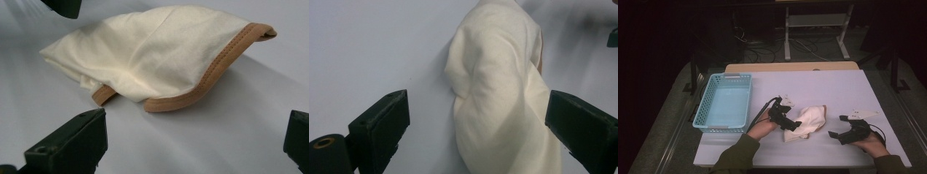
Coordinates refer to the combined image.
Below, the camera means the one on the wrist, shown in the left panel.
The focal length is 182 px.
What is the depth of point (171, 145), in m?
0.146
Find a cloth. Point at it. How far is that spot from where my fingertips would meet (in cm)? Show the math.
Where the fingertips would meet: at (191, 110), depth ≈ 11.2 cm
Cloth: at (154, 54), depth ≈ 14.4 cm
Forward = object depth - fingertip depth = 14.4 - 11.2 = 3.2 cm
Right of the fingertips ≈ -2.6 cm
Down from the fingertips ≈ -4.3 cm
Straight-line distance = √(forward² + right² + down²) = √(3.2² + (-2.6)² + (-4.3)²) = 6.0 cm
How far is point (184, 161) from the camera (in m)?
0.138
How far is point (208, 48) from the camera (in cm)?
12.4
